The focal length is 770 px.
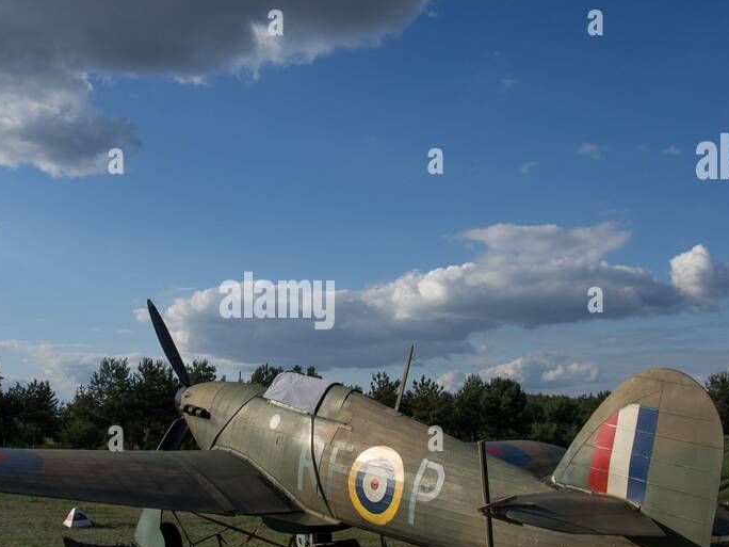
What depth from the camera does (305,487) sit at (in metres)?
10.6

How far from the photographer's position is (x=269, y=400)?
11.9 meters

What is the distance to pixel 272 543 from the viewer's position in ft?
41.8

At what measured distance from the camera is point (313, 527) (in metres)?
10.6

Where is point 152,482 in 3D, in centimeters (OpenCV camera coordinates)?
(-283, 280, 979)

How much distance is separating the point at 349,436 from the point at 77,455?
379 centimetres

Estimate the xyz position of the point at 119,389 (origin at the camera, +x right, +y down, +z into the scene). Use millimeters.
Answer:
(-13300, 6313, 40049)

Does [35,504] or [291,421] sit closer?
[291,421]

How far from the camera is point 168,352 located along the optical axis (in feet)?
52.5

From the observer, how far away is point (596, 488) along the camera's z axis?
25.5ft

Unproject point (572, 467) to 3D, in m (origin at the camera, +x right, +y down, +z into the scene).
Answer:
(2.14, 2.04, 8.10)

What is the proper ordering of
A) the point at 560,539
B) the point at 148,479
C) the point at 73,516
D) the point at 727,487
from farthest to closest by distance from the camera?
the point at 727,487 > the point at 73,516 > the point at 148,479 > the point at 560,539

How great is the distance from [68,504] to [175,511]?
43.7 ft

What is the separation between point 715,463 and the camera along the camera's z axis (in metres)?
7.07

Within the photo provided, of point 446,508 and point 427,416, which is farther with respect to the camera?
point 427,416

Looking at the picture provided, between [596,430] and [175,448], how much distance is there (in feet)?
27.9

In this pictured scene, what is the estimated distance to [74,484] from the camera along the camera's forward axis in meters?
8.90

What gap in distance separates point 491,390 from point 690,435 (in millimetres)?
39194

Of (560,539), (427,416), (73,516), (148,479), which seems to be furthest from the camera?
(427,416)

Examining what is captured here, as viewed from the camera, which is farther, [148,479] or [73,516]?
[73,516]

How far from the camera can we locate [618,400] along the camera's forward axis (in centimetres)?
797

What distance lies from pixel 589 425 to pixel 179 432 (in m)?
8.44

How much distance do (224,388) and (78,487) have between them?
462cm
